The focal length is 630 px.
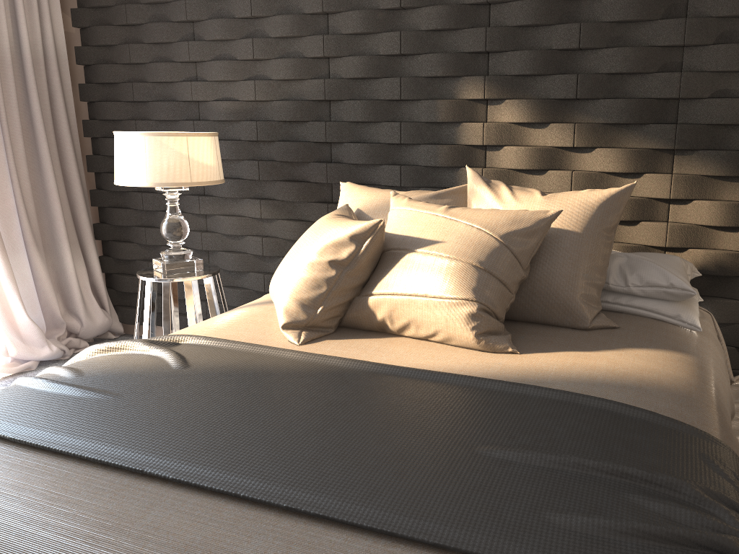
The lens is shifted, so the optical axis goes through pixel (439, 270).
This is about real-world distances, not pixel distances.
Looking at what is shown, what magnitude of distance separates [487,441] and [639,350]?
0.81 meters

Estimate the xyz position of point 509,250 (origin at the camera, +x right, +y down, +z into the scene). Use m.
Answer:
(0.22, -0.06, 1.96)

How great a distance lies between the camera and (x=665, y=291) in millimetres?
2227

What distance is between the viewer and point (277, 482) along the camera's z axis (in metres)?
1.16

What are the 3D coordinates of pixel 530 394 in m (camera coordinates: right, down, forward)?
(0.22, 0.30, 1.52)

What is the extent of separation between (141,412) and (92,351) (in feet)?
1.84

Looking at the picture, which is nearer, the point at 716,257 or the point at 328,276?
the point at 328,276

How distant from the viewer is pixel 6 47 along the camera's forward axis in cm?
324

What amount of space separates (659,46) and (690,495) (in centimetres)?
193

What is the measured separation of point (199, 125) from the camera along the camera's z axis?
335 cm

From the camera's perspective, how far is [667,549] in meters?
1.02

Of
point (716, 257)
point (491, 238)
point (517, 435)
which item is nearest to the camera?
point (517, 435)

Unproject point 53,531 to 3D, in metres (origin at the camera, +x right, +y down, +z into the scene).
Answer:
(-0.68, 0.46, 1.12)

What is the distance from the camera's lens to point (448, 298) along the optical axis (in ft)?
6.12

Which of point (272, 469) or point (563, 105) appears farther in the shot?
point (563, 105)

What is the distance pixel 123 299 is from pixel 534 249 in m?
2.87

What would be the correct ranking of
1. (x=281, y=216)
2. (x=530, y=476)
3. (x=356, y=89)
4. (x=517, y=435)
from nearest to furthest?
(x=530, y=476) < (x=517, y=435) < (x=356, y=89) < (x=281, y=216)

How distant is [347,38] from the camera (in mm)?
2973

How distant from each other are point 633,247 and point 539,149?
0.58 meters

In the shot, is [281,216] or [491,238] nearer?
[491,238]

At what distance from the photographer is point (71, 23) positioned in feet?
11.9

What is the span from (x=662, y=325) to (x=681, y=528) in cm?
123

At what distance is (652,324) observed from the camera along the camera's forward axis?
219 centimetres
